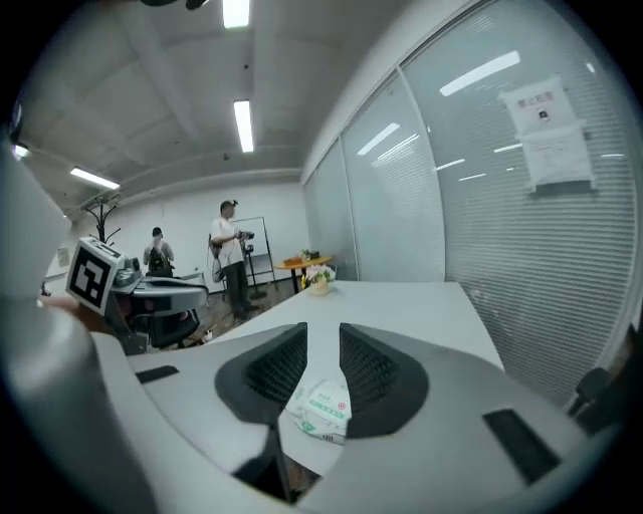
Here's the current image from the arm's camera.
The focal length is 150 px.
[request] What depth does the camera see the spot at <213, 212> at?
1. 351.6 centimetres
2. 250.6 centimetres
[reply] 1
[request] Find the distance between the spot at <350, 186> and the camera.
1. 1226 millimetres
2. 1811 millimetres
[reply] 2
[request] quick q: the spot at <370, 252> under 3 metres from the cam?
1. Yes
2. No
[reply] 1
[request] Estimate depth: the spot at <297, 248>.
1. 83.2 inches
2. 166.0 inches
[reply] 2
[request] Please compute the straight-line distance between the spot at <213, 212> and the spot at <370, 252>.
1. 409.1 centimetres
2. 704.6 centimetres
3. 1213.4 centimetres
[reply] 1
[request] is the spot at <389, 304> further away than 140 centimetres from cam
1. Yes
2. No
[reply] 2
